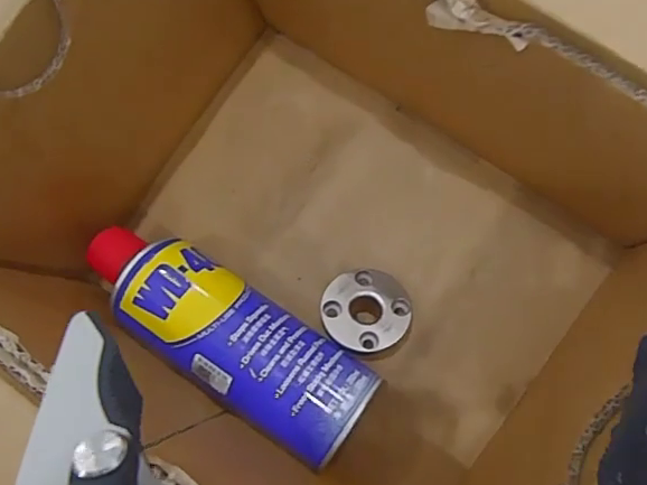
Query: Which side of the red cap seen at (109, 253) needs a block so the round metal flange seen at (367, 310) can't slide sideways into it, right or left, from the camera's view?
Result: right
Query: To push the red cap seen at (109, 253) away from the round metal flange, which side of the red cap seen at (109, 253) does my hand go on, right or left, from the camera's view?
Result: right
